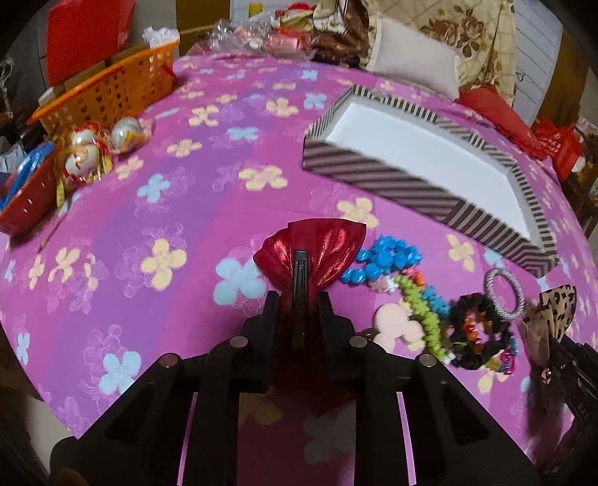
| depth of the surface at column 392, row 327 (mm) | 128 |
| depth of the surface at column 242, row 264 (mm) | 153 |
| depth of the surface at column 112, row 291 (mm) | 130 |
